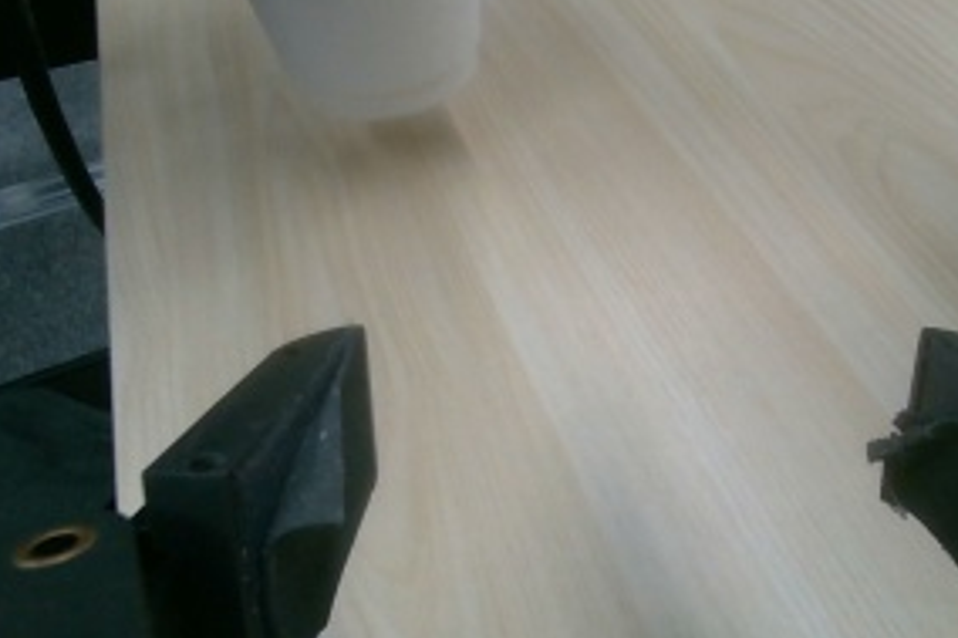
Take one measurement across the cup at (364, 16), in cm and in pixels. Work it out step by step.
Actual size ≈ 6.8 cm
Endpoints: (258, 16), (480, 16)
Size in the image = 480 − 258 = 222 px
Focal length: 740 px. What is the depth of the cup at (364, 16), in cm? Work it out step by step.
Depth = focal length × actual size / size in the image = 740 × 6.8 / 222 = 22.7 cm
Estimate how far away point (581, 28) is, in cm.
30.6
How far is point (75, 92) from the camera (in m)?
1.222
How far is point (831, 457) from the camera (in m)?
0.183
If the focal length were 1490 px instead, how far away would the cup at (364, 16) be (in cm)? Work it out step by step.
Depth = focal length × actual size / size in the image = 1490 × 6.8 / 222 = 45.6 cm
